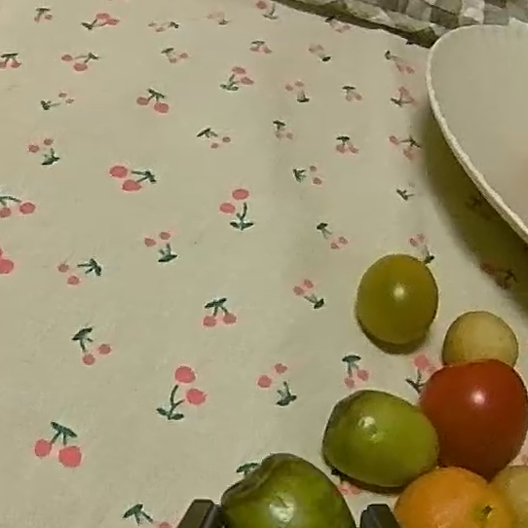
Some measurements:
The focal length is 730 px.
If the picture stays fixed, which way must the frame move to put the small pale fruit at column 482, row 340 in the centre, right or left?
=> right
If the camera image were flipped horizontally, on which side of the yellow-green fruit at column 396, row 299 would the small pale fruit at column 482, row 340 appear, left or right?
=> left
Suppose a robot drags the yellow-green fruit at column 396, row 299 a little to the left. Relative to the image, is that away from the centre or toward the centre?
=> toward the centre
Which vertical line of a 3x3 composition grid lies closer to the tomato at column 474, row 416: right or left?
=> right
